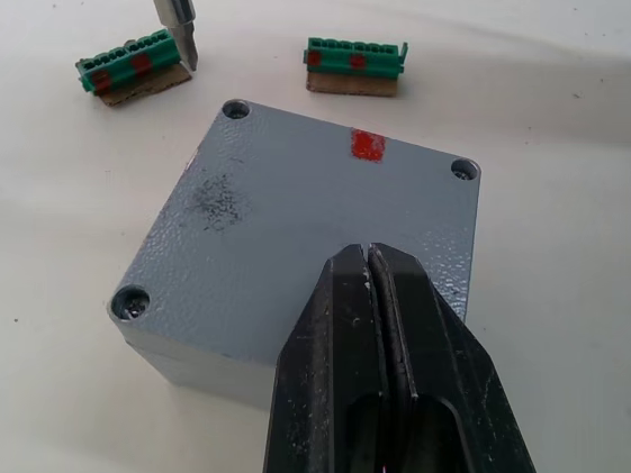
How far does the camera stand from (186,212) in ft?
0.355

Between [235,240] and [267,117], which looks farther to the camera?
[267,117]

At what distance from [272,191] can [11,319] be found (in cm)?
10.6

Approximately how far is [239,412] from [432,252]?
8.0 centimetres

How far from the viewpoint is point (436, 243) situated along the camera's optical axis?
0.110 meters

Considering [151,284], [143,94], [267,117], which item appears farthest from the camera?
[143,94]

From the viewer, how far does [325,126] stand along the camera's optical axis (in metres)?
0.127

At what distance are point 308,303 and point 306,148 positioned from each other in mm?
55

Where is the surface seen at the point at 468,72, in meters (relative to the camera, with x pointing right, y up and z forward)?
(0.082, 0.088, 0.231)

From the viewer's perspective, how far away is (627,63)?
0.246 metres

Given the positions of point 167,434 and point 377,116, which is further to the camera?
point 377,116

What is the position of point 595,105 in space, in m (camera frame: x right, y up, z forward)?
(0.149, 0.070, 0.227)

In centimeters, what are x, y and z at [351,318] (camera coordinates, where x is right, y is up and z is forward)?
(0.6, -1.3, 6.8)

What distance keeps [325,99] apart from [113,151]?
0.099m

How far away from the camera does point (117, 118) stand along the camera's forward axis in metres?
0.196

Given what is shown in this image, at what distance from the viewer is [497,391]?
61 millimetres

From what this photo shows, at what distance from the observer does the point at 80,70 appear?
18.5 cm

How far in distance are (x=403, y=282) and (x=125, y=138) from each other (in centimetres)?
15.8

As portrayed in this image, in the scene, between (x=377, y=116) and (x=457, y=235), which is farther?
(x=377, y=116)

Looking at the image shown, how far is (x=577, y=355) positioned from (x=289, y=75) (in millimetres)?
176

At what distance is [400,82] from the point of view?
0.732 ft

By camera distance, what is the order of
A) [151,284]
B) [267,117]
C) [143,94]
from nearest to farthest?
[151,284] < [267,117] < [143,94]

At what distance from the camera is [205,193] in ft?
0.368
